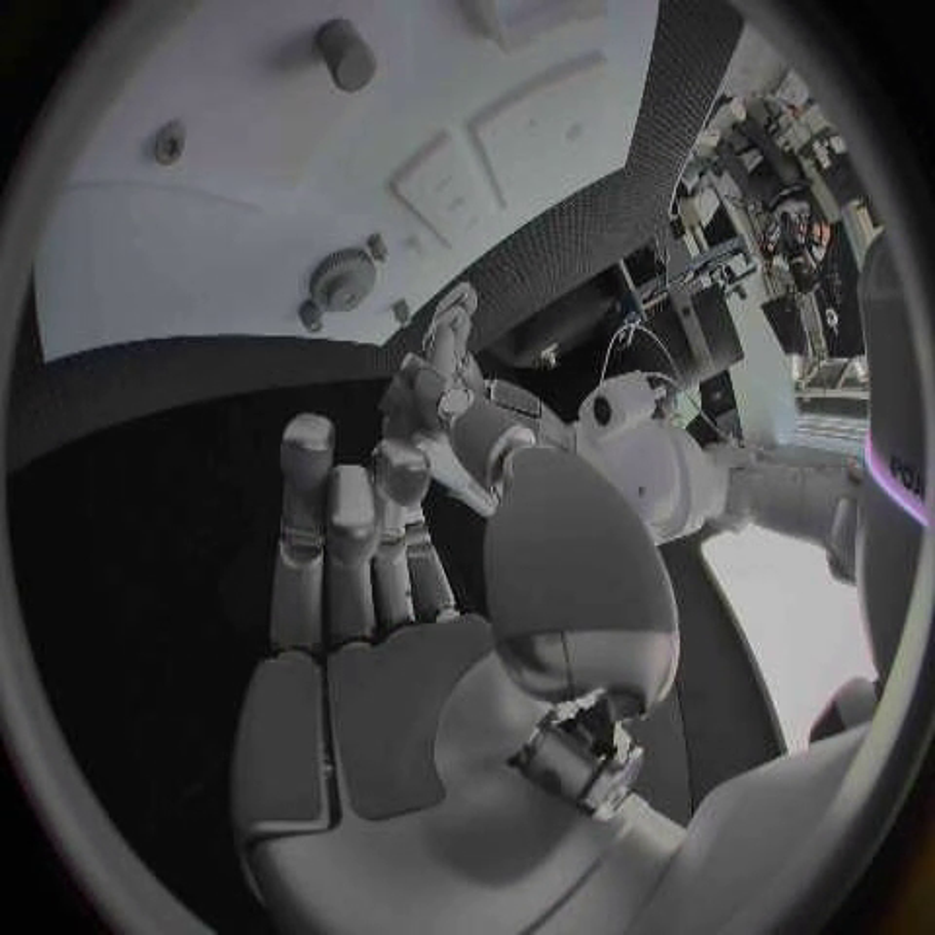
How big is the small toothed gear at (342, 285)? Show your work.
Real span ≈ 4.3 cm
Edges: (342, 250), (342, 310)
Apparent span = 310 − 250 = 60 px
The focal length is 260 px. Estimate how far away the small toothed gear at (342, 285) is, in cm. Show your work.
Distance = focal length × real span / apparent span = 260 × 4.3 / 60 = 18.6 cm
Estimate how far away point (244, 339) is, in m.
0.18
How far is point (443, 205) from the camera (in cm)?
18.0
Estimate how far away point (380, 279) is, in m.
0.24
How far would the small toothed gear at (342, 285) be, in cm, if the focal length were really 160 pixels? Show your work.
Distance = focal length × real span / apparent span = 160 × 4.3 / 60 = 11.5 cm
